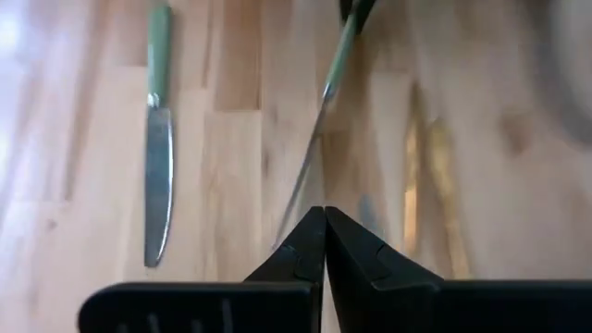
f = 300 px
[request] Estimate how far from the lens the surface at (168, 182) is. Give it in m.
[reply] 0.218m.
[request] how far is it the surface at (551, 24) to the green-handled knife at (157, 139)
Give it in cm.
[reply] 36.1cm.
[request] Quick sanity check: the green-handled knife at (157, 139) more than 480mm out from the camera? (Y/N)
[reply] N.
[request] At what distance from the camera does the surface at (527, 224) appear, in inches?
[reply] 8.4in.
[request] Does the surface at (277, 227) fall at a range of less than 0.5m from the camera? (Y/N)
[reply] Y.
